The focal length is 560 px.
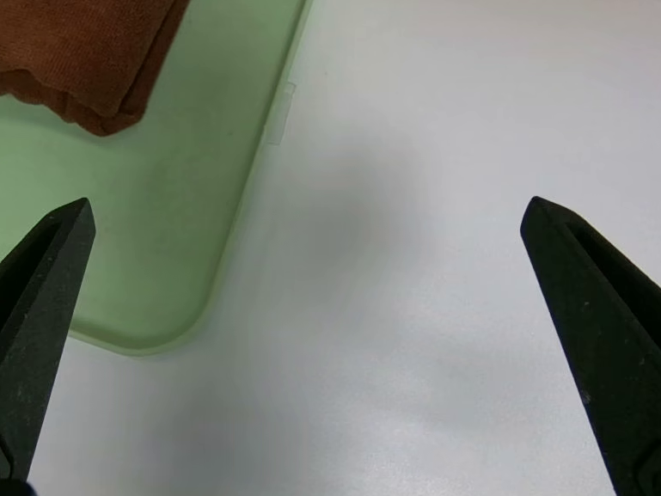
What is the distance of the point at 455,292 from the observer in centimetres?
25.4

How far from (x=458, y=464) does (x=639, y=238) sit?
0.126 metres

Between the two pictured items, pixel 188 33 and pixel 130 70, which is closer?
pixel 130 70

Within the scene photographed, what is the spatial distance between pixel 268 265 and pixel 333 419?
0.072 metres

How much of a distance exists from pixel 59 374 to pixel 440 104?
0.213m

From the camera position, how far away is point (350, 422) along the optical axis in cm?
24.4

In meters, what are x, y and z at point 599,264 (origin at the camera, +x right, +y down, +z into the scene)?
(0.045, 0.003, 0.102)

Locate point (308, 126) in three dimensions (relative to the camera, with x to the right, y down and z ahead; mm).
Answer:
(-11, -56, 260)

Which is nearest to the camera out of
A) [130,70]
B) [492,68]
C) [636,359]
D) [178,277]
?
[636,359]

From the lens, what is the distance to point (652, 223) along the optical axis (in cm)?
26.3

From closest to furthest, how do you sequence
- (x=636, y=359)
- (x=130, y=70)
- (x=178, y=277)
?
(x=636, y=359)
(x=130, y=70)
(x=178, y=277)

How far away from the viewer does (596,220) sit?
0.262 meters

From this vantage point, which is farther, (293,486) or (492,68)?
(492,68)

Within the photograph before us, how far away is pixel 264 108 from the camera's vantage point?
258mm

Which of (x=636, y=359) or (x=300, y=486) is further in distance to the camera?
(x=300, y=486)

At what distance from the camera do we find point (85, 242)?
0.107 m

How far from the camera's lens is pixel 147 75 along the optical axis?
0.247 m

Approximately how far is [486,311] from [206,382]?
4.96 inches

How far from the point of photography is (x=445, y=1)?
0.892ft

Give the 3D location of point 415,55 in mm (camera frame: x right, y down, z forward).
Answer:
(39, -90, 267)

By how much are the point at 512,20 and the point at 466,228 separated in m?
0.102

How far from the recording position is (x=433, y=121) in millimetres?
264

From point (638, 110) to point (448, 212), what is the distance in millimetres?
98
